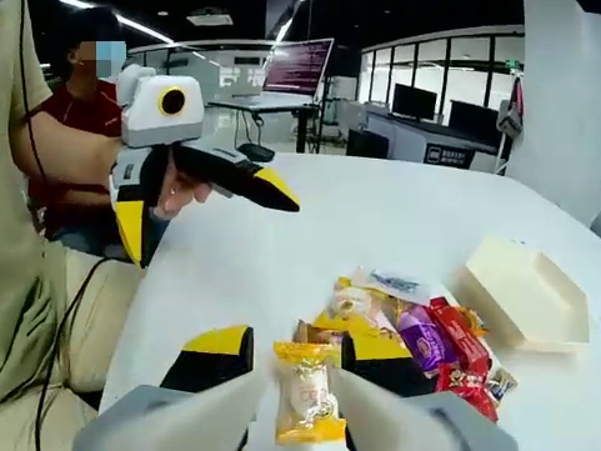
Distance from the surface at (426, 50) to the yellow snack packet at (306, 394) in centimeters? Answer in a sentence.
The segment joining the yellow snack packet at (306, 394) and the surface at (426, 50) has a length of 526 centimeters.
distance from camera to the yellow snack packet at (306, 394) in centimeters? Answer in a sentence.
The yellow snack packet at (306, 394) sits 14 centimeters from the camera.
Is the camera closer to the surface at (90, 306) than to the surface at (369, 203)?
yes
